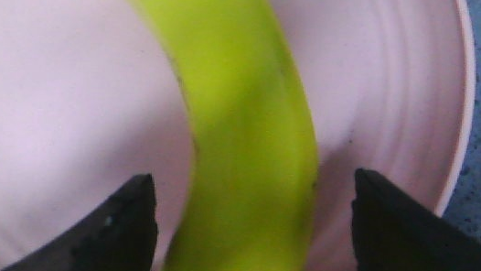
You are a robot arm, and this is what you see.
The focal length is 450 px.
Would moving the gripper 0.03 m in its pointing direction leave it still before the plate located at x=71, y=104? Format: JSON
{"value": true}

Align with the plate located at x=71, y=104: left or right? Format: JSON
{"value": "left"}

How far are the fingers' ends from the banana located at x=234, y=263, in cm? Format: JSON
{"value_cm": 1}

